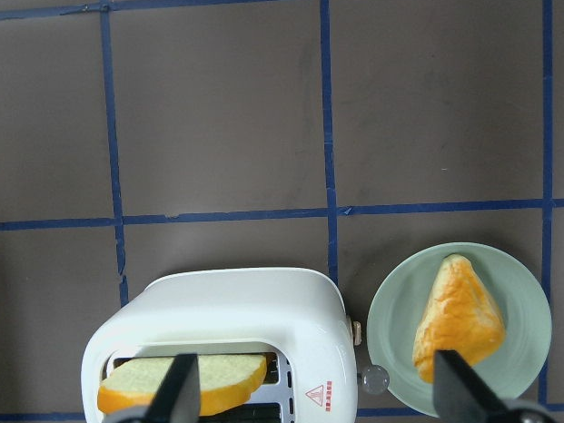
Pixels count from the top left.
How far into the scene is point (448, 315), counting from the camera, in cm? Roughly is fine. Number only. 43
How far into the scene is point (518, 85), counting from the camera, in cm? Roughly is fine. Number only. 44
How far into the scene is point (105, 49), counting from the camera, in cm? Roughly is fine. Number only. 46
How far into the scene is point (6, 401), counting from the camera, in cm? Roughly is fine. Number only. 52
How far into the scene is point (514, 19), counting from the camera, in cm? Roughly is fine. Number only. 44
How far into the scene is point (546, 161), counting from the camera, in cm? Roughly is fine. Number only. 45
